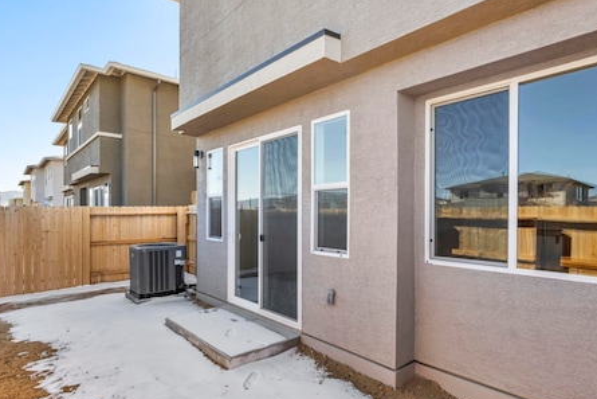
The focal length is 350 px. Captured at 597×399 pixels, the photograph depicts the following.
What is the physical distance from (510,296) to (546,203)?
76 cm

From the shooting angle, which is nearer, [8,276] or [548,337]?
[548,337]

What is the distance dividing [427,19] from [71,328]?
19.7 feet

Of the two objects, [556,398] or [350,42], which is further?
[350,42]

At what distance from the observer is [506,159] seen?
8.92ft

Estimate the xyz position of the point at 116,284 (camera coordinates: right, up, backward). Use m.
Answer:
(-4.38, -2.08, -8.77)

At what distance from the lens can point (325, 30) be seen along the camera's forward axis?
3428mm

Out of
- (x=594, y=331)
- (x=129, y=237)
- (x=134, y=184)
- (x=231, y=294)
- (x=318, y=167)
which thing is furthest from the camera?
(x=134, y=184)

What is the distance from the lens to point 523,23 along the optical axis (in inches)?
95.6

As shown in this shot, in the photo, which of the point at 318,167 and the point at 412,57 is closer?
the point at 412,57

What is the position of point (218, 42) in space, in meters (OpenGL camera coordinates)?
(-1.22, 2.41, -5.71)

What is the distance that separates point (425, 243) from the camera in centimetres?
321

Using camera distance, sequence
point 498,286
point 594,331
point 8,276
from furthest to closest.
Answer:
point 8,276 > point 498,286 > point 594,331

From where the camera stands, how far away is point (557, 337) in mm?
2304

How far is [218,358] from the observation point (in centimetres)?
386

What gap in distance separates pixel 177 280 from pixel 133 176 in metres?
6.14

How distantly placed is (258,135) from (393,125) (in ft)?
8.03

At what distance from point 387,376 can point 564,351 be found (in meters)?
1.49

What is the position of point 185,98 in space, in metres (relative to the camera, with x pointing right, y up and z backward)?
(-2.00, 1.79, -6.62)

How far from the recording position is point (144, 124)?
40.4 feet

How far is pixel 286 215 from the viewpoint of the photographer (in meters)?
4.69

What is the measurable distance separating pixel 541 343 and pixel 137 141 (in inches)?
488

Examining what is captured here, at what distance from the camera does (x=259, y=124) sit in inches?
204
